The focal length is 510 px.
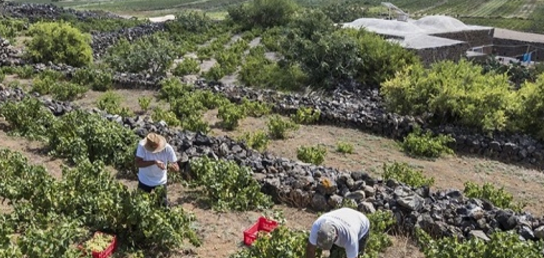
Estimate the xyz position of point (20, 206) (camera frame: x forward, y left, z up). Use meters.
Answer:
(6.36, 3.27, -1.01)

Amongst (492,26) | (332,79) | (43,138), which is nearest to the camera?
(43,138)

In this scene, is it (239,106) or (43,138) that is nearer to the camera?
(43,138)

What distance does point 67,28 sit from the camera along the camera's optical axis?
2181cm

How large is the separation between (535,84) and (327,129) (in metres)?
6.25

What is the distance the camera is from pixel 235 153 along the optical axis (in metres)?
10.7

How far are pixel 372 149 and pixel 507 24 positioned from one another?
52814 millimetres

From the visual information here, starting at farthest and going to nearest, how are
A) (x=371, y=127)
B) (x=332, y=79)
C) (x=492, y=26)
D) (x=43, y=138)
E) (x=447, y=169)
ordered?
(x=492, y=26) > (x=332, y=79) > (x=371, y=127) > (x=447, y=169) > (x=43, y=138)

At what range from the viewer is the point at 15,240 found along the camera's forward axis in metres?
5.86

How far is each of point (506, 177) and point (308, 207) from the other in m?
6.18

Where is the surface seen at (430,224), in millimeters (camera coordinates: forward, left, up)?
(8274, -2410, -1460)

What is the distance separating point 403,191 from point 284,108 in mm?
7658

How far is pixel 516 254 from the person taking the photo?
7.01m

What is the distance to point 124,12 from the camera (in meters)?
62.0

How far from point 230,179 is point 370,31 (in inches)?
777

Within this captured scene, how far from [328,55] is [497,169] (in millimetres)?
9087

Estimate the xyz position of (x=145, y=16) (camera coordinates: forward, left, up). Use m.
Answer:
(54.24, 14.00, 12.40)

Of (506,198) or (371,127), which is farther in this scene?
(371,127)

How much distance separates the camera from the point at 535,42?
1450 inches

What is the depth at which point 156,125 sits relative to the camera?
12.1 meters

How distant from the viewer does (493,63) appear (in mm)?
27427

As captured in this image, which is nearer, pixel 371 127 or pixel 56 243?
pixel 56 243

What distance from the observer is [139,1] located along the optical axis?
75.1 meters
